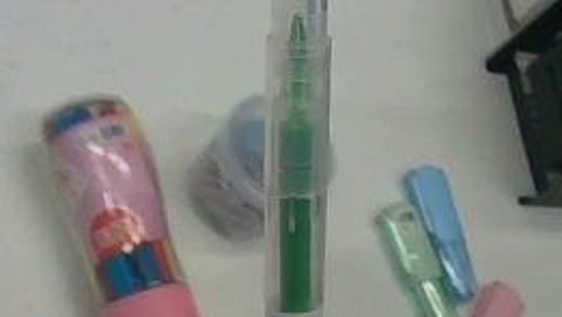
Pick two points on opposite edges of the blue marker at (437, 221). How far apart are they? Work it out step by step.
Physical size ≈ 8.5 cm
Edges: (418, 166), (467, 302)
Size in pixels = sqrt((467 - 418)^2 + (302 - 166)^2) = 145 px
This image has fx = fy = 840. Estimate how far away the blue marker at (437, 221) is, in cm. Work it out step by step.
Depth = focal length * physical size / size in pixels = 840 * 8.5 / 145 = 49.2 cm
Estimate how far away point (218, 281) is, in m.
0.427
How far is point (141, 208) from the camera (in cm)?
37.6
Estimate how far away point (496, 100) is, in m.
0.572
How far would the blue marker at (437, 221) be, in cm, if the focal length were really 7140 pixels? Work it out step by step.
Depth = focal length * physical size / size in pixels = 7140 * 8.5 / 145 = 418.6 cm
